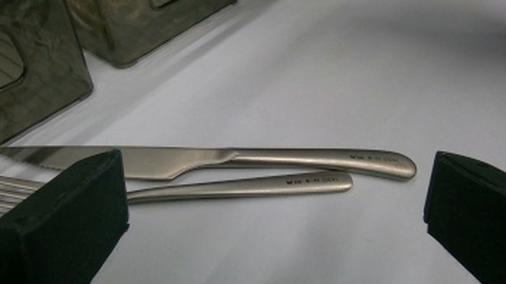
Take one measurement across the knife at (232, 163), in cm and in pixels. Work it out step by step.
Real size ≈ 21.7 cm
Endpoints: (25, 161), (415, 166)
Apparent size = √((415 − 25)² + (166 − 161)²) = 390 px
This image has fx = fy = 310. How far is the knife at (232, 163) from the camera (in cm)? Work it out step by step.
Distance from the camera = focal length × real size ÷ apparent size = 310 × 21.7 ÷ 390 = 17.2 cm
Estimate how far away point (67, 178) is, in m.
0.069
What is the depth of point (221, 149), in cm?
18.0
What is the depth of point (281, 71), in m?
0.241
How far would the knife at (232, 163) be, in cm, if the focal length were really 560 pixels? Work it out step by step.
Distance from the camera = focal length × real size ÷ apparent size = 560 × 21.7 ÷ 390 = 31.2 cm
